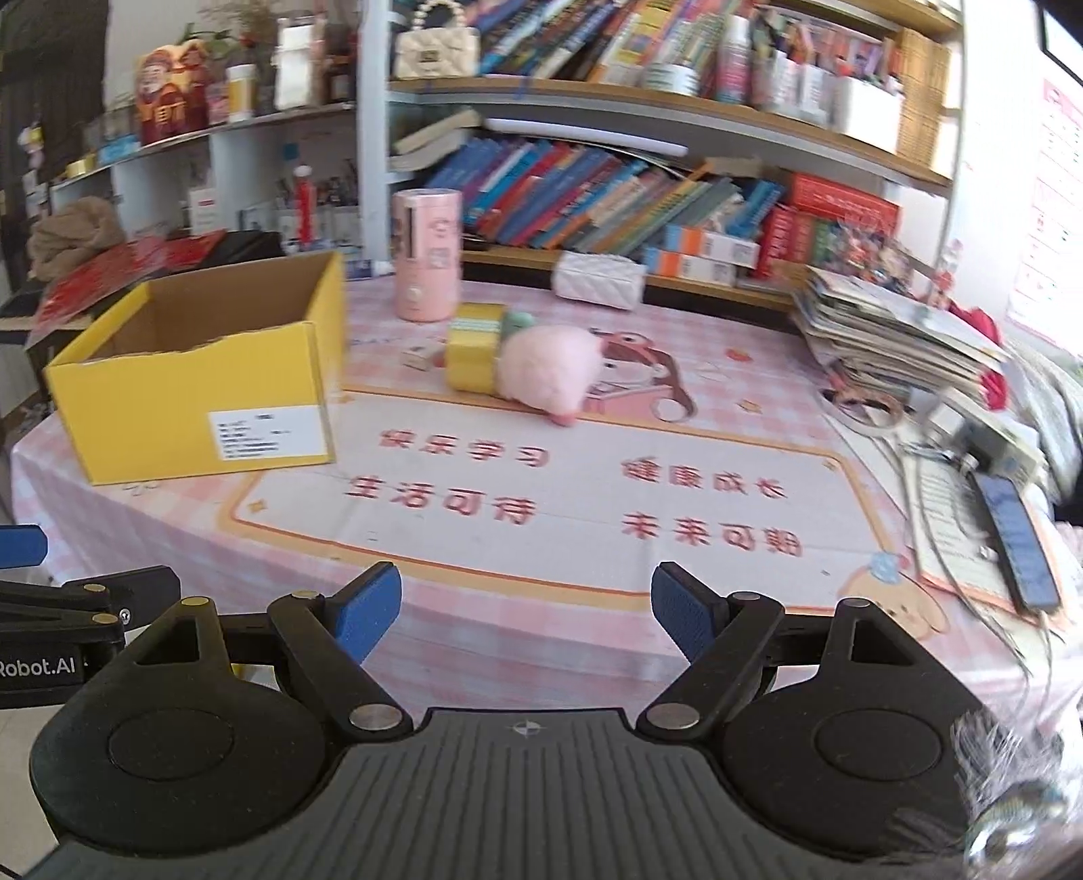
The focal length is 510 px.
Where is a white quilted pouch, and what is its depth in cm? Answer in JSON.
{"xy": [598, 279], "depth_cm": 64.9}
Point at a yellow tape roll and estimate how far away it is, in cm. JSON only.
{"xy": [476, 346], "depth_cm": 41.4}
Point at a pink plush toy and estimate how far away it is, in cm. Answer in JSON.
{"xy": [550, 369], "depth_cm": 39.7}
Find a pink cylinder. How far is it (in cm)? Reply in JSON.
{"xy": [428, 252], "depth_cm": 55.2}
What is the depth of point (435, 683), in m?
0.300
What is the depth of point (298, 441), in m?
0.348
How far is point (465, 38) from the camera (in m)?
0.546
